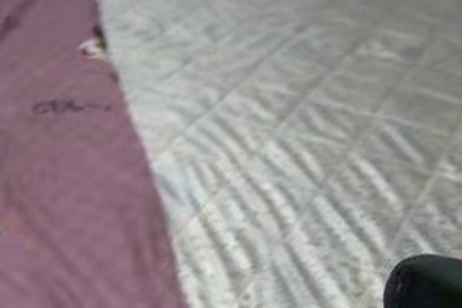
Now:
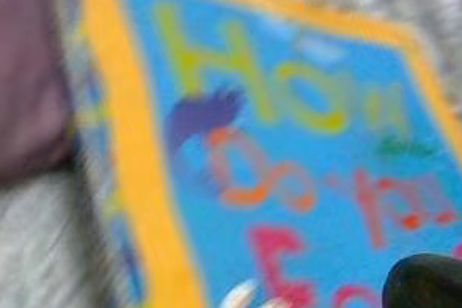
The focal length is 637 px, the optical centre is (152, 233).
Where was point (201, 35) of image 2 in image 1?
out of view
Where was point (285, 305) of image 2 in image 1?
out of view
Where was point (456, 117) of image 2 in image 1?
out of view
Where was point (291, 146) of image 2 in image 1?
out of view
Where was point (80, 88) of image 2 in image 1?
out of view
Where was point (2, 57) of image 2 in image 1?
out of view
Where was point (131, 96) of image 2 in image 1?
out of view
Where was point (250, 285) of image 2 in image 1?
out of view
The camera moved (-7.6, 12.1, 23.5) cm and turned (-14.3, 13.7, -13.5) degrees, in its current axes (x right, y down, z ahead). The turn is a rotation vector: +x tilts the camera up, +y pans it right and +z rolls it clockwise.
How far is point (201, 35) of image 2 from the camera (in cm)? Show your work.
Match in image 1: out of view, so can't triangulate
Estimated depth ≈ 19.5 cm
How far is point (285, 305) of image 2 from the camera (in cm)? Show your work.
Match in image 1: out of view, so can't triangulate
Estimated depth ≈ 14.9 cm
